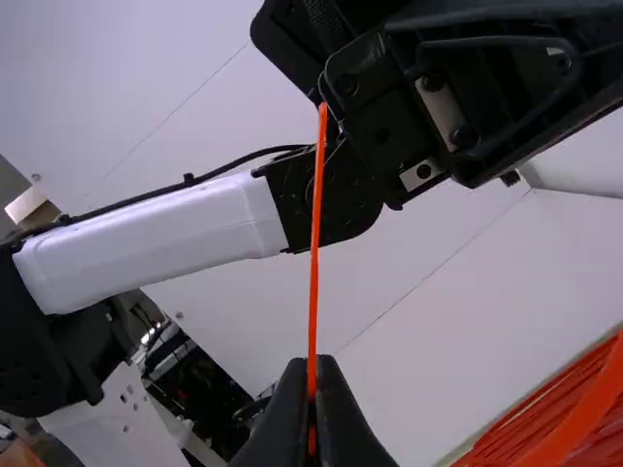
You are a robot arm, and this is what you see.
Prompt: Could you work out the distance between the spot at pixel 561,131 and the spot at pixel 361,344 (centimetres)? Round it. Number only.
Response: 76

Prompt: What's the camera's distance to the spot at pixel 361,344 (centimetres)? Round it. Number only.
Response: 81

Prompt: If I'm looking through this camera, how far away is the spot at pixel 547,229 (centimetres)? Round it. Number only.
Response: 67

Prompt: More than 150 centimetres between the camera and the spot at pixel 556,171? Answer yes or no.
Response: no

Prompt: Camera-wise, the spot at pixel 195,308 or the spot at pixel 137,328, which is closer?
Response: spot at pixel 195,308

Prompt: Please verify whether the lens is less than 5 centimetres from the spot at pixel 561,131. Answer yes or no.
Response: no

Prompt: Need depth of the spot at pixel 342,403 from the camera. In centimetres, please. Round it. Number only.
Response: 7

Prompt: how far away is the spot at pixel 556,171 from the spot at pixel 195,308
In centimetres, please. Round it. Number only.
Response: 78

